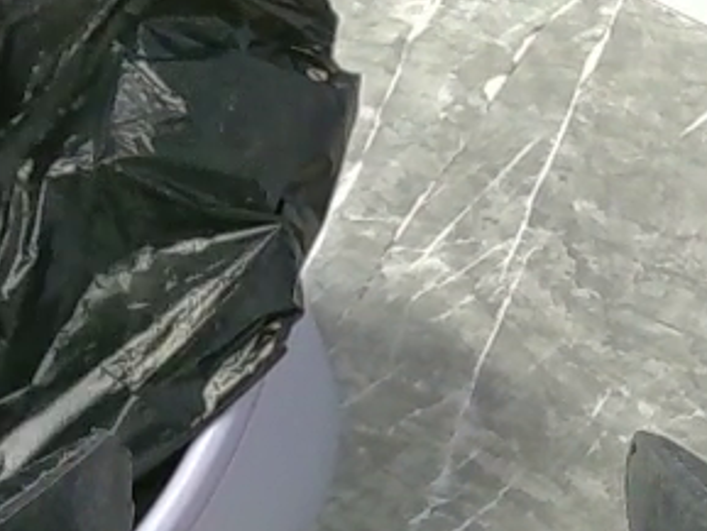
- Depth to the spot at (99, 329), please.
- 22.8 cm
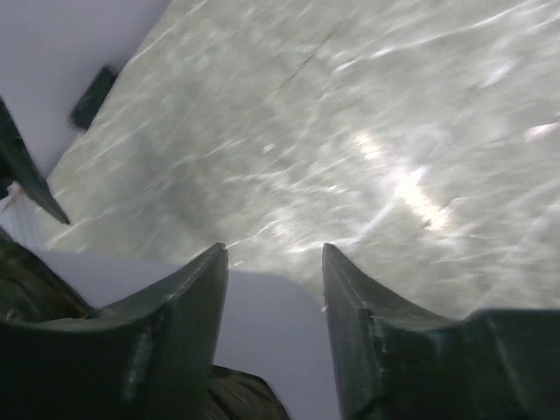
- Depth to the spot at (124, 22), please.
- 55.6 cm
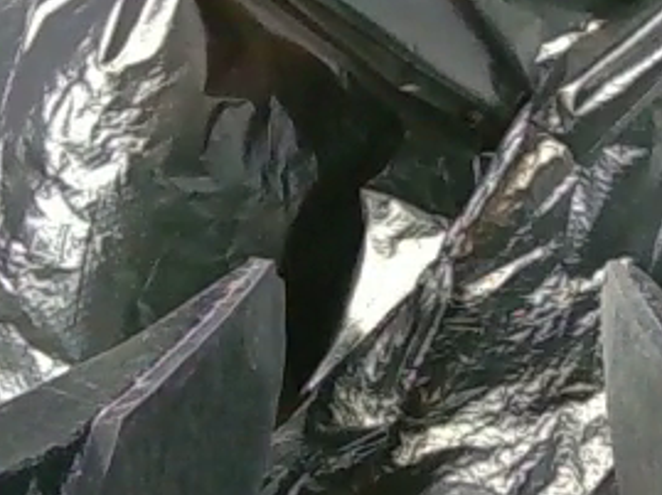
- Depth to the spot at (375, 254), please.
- 17.1 cm
